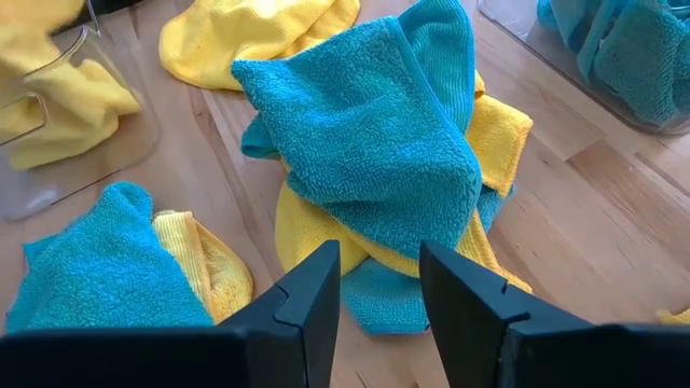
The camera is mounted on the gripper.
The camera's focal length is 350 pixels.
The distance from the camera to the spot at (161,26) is 421 mm.
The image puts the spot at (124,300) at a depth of 190 mm.
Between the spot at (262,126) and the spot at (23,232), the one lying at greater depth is the spot at (23,232).
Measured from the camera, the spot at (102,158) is 319 mm away.
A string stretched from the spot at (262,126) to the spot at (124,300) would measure 129 mm.
